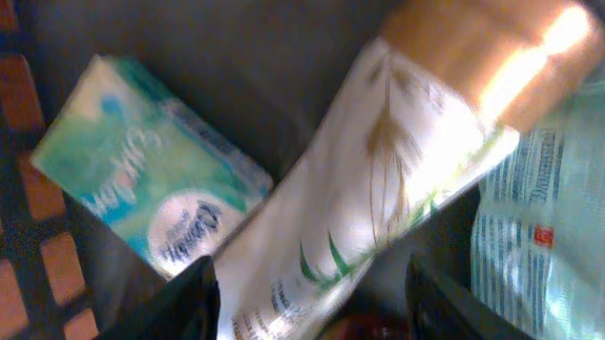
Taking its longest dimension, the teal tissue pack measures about 2.8 inches.
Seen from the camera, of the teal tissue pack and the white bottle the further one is the teal tissue pack.
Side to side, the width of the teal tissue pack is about 2.0 inches.
